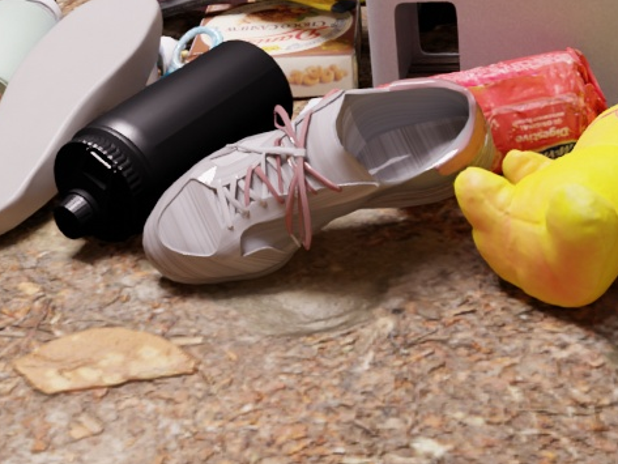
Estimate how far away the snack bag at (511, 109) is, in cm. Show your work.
Opposite edges: (430, 78), (606, 106)
Real size across the view ~ 12.4 cm
Size in the image = sqrt((606 - 430)**2 + (106 - 78)**2) = 178 px
Focal length ~ 1200 px
Distance from the camera = focal length * real size / size in the image = 1200 * 12.4 / 178 = 83.6 cm
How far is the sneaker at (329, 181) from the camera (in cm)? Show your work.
Opposite edges: (144, 253), (482, 112)
Real size across the view ~ 22.7 cm
Size in the image = sqrt((482 - 144)**2 + (253 - 112)**2) = 366 px
Distance from the camera = focal length * real size / size in the image = 1200 * 22.7 / 366 = 74.4 cm
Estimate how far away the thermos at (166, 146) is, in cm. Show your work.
Opposite edges: (56, 225), (272, 57)
Real size across the view ~ 19.7 cm
Size in the image = sqrt((272 - 56)**2 + (225 - 57)**2) = 274 px
Distance from the camera = focal length * real size / size in the image = 1200 * 19.7 / 274 = 86.3 cm
